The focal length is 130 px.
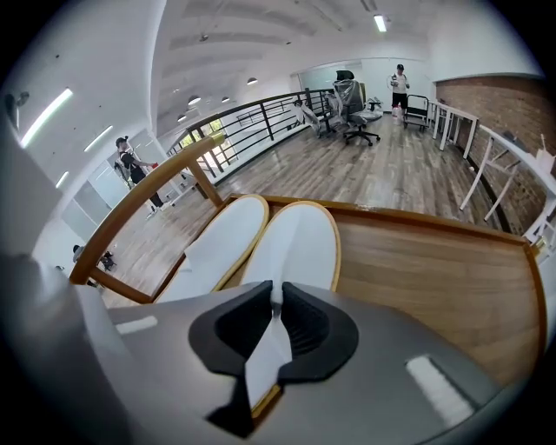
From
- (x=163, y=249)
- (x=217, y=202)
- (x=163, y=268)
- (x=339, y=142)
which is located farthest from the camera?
(x=339, y=142)

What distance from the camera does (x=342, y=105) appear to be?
158.8cm

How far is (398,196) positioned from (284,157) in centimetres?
171.1

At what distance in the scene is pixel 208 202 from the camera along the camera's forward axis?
1.79m

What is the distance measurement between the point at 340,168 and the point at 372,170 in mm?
370

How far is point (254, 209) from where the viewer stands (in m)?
0.21

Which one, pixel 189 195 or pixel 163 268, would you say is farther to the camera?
pixel 189 195

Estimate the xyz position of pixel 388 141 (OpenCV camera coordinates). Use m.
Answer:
(1.927, -1.324, 1.686)

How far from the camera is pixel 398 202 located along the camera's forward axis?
2.961 feet

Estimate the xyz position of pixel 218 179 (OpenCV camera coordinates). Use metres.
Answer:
(-1.012, -0.641, 2.072)

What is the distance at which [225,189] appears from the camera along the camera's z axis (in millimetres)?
1885

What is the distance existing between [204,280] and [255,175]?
6.359 feet

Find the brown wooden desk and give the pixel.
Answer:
(425, 269)

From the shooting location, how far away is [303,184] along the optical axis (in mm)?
1412

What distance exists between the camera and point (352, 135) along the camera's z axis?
183.2cm

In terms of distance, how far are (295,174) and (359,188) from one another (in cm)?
77.8

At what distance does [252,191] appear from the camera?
5.286ft

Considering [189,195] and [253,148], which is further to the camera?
[253,148]
